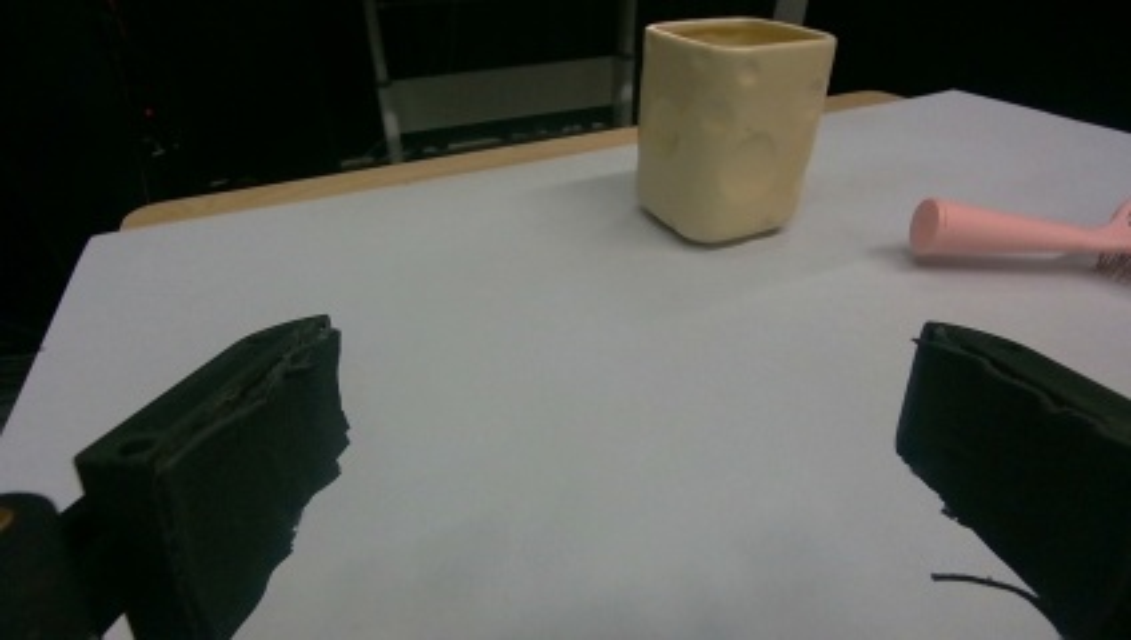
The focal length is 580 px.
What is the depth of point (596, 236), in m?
0.358
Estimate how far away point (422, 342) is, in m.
0.273
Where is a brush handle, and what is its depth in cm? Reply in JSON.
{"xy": [1014, 233], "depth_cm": 30.6}
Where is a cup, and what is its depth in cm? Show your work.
Pixel: (732, 126)
Endpoints: (637, 124), (816, 137)
Span in pixels = √((816 − 637)² + (137 − 124)²) = 179 px
Actual span ≈ 10.0 cm
Depth = focal length × actual span / span in pixels = 580 × 10.0 / 179 = 32.4 cm
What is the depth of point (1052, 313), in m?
0.289
